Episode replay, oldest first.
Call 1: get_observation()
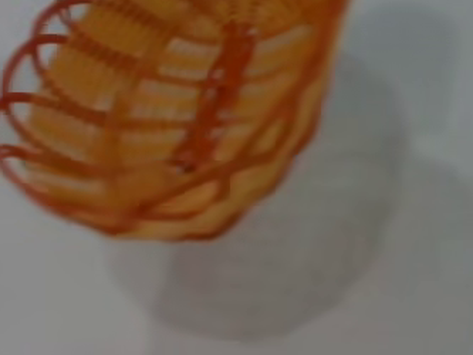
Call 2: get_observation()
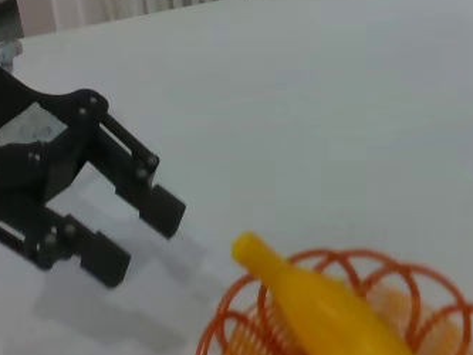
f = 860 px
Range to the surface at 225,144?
0.532 m
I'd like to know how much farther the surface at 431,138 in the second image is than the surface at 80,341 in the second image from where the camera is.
0.117 m
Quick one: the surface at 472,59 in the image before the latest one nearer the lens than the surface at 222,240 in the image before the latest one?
No
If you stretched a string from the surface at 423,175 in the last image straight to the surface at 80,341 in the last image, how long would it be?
0.215 m
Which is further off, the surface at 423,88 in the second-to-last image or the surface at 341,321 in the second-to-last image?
The surface at 423,88 in the second-to-last image
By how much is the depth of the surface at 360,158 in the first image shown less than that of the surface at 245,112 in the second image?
0.174 m
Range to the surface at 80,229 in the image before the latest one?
0.371 m
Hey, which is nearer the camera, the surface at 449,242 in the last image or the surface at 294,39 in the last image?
The surface at 449,242 in the last image
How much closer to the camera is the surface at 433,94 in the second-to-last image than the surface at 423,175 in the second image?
0.084 m
